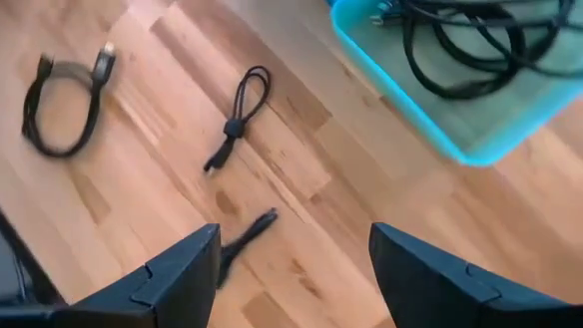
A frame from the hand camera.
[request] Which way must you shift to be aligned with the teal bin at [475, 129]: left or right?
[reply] right
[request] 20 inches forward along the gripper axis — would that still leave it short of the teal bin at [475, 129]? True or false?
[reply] false
